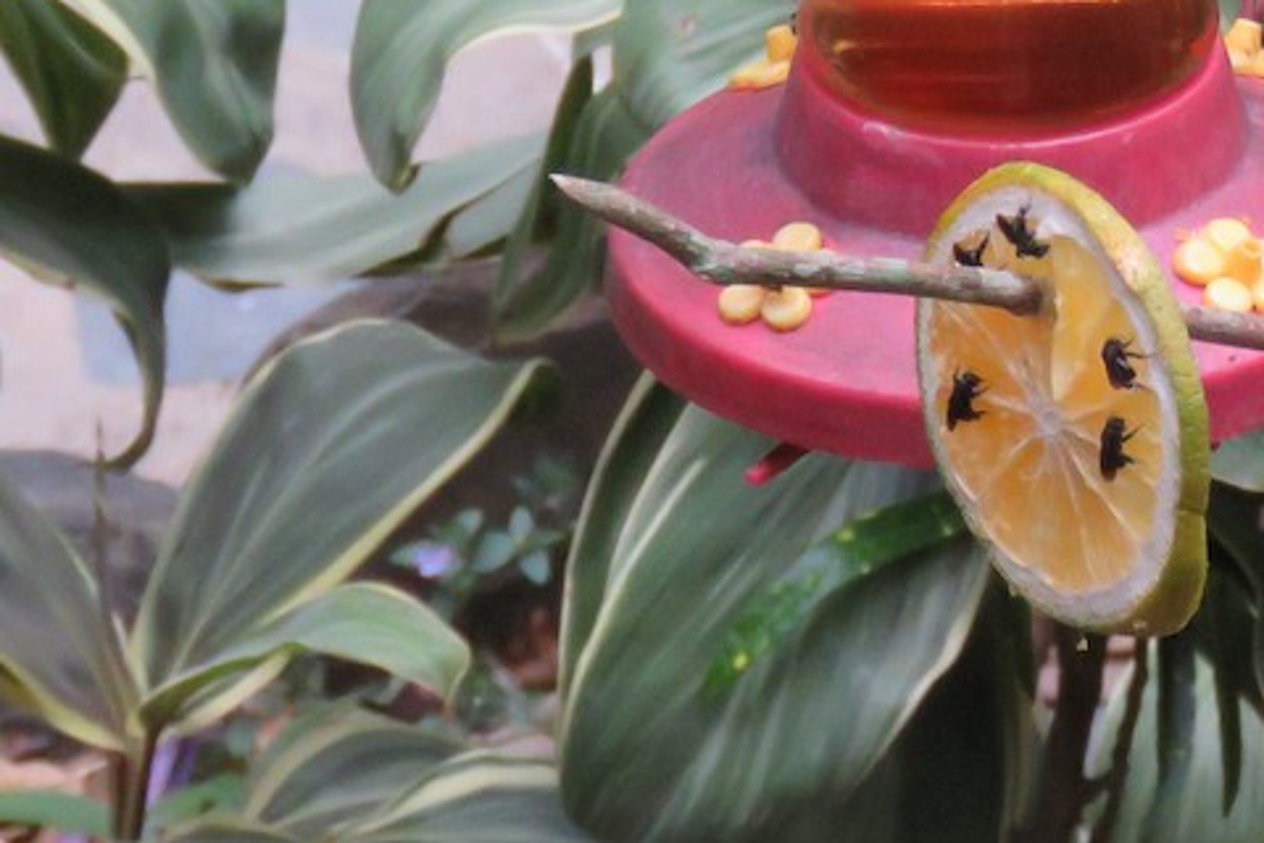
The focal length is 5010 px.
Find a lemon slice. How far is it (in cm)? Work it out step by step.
Position in the image: (1070, 407)
Edges: (1004, 164), (1131, 628)
Size in the image = √((1131 − 1004)² + (628 − 164)²) = 481 px
Physical size ≈ 7.3 cm
Depth = focal length × physical size / size in the image = 5010 × 7.3 / 481 = 76.0 cm
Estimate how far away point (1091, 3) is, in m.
0.920
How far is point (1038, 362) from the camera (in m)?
0.763
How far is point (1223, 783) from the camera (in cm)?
139.5
